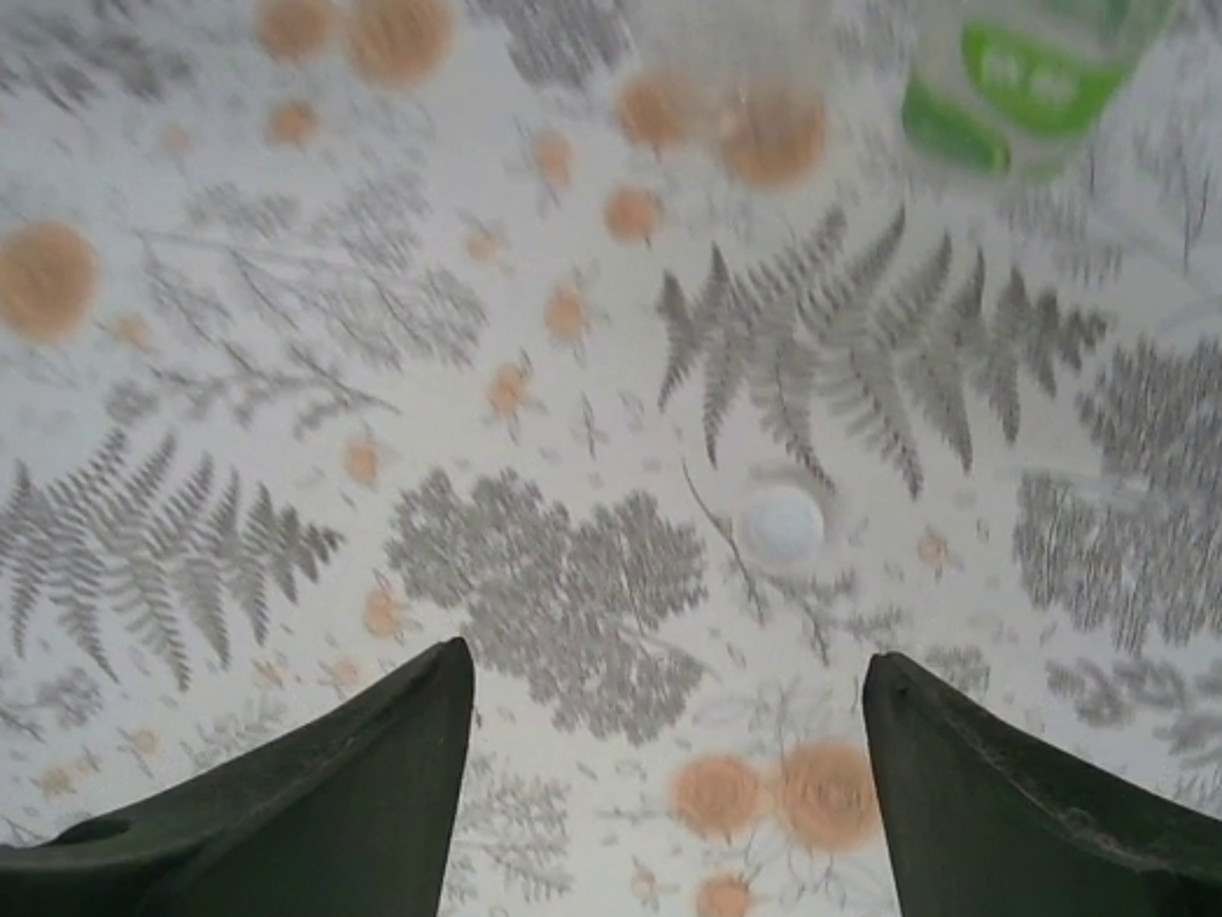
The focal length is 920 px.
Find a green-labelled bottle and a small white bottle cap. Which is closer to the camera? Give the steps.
Green-labelled bottle: pixel (1013, 75), depth: about 23.8 cm
Small white bottle cap: pixel (784, 523), depth: about 32.7 cm
Depths: 23.8 < 32.7
Closer to the camera: green-labelled bottle
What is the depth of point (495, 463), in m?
0.34
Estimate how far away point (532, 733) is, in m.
0.34
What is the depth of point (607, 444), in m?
0.34
